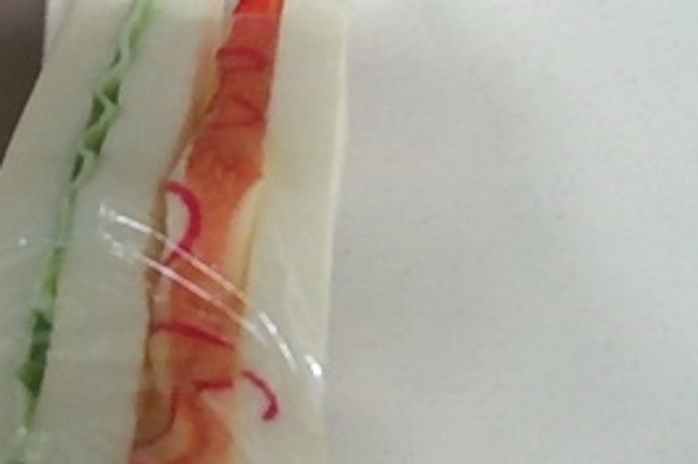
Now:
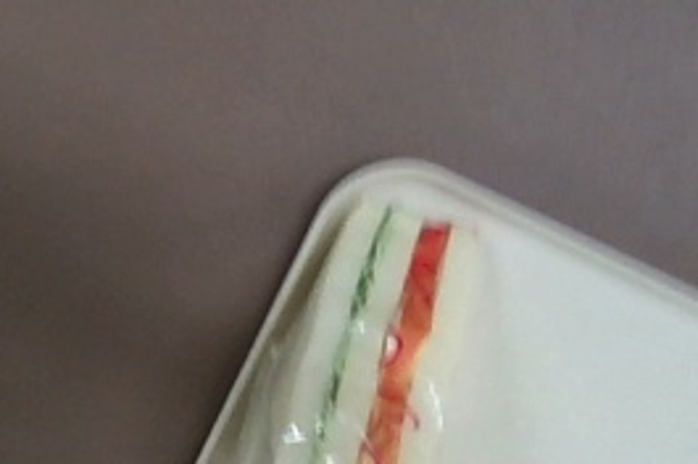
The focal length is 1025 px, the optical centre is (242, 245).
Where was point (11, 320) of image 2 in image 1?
out of view
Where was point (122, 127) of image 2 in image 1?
out of view
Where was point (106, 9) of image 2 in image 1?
out of view
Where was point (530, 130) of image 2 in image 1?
out of view
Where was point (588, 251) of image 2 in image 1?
out of view
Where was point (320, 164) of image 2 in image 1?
out of view
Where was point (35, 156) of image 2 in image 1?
out of view
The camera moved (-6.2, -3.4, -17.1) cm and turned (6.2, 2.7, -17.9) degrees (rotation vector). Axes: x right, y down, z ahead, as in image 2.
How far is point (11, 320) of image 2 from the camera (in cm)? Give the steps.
Match in image 1: out of view, so can't triangulate
Depth ≈ 41.2 cm
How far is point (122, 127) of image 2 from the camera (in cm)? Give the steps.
Match in image 1: out of view, so can't triangulate
Depth ≈ 39.6 cm
